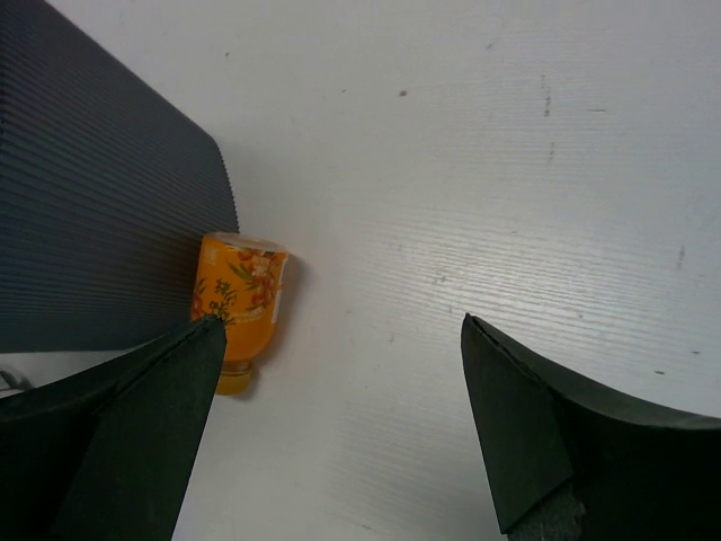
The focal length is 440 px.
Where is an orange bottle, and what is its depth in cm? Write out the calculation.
Pixel: (237, 298)
Endpoints: (191, 307), (275, 323)
Span in pixels = sqrt((275 - 191)^2 + (323 - 307)^2) = 86 px
True span: about 6.1 cm
Depth = focal length * true span / span in pixels = 440 * 6.1 / 86 = 31.2 cm
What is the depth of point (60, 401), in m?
0.076
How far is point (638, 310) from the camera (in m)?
0.262
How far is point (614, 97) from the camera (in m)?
0.293
